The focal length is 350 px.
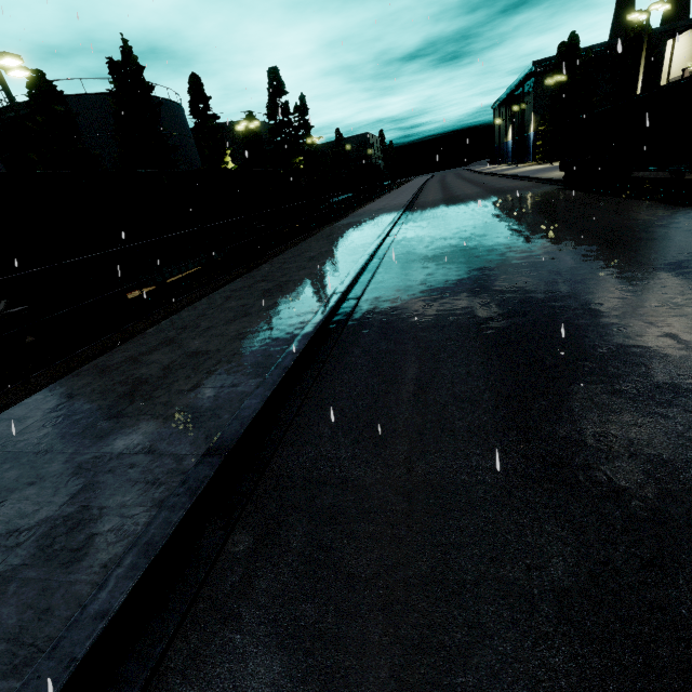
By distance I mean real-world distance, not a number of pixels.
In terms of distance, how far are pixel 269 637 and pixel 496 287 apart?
7.85 m

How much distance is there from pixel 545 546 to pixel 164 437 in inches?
173

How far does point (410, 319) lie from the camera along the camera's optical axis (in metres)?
7.38

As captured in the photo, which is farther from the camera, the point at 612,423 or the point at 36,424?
the point at 36,424

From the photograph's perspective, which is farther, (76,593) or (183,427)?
(183,427)

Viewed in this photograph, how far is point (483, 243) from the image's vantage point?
1254cm

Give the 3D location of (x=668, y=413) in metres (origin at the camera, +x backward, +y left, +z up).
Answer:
(-3.68, -3.43, -0.72)

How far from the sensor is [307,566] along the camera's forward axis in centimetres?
291

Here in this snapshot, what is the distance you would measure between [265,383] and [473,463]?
3203mm

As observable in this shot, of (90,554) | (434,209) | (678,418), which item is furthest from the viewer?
(434,209)

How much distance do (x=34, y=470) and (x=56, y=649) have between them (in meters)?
2.91

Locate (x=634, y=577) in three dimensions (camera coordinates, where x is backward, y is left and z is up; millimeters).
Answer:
(-2398, -1997, -1608)

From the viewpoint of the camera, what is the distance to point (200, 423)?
15.5 ft

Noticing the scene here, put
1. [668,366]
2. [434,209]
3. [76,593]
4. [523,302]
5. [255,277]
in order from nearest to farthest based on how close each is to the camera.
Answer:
[76,593] < [668,366] < [523,302] < [255,277] < [434,209]

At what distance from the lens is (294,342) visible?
6680 mm

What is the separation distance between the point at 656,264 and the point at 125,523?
10501 millimetres

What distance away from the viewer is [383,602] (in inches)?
101

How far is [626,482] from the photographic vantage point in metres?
3.05

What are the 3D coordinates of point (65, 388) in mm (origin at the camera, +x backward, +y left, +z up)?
(-6805, 5518, -840)

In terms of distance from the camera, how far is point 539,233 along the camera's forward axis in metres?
12.4

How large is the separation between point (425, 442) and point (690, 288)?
615 centimetres

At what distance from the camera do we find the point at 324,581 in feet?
9.11

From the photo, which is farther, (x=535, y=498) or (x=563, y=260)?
(x=563, y=260)
